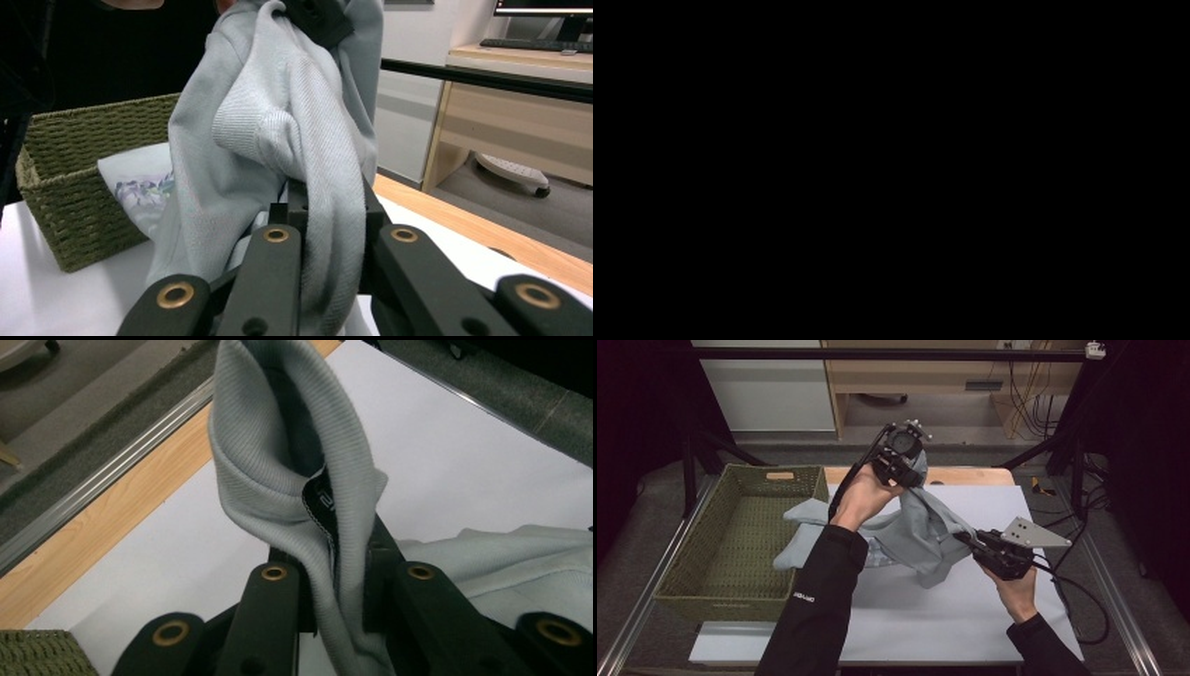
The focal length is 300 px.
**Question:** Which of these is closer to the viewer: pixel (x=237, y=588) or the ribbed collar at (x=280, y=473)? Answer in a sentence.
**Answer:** The ribbed collar at (x=280, y=473) is closer to the camera.

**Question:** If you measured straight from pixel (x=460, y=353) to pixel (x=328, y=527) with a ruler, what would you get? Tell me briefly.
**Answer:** Looks like 150.0 centimetres.

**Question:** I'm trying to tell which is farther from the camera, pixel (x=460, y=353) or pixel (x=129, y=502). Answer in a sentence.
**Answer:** That's pixel (x=460, y=353).

